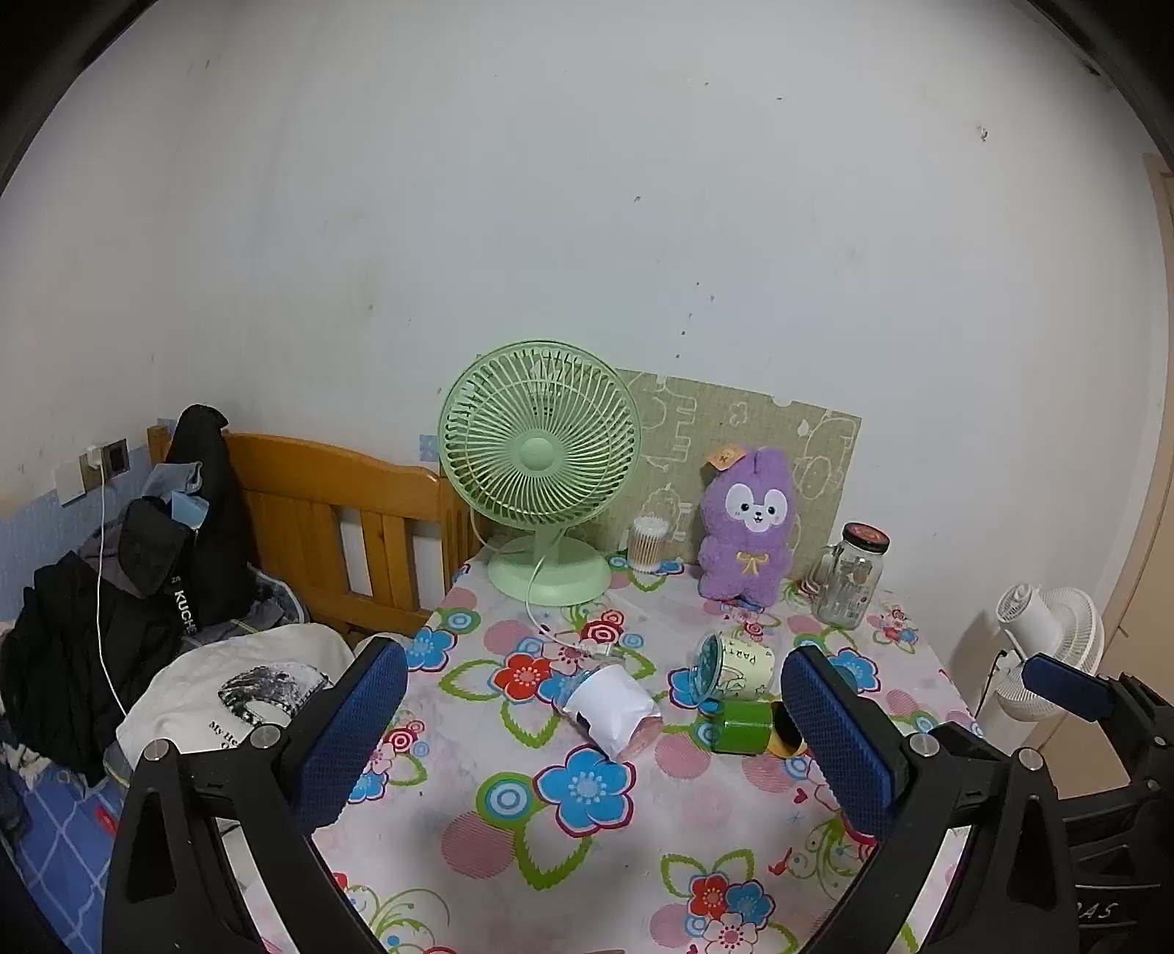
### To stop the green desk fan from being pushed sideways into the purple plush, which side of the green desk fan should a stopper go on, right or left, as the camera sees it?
right

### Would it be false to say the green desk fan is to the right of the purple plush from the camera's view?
yes

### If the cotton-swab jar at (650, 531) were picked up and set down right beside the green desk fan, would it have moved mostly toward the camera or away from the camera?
toward the camera

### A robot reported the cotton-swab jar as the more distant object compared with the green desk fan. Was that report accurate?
yes

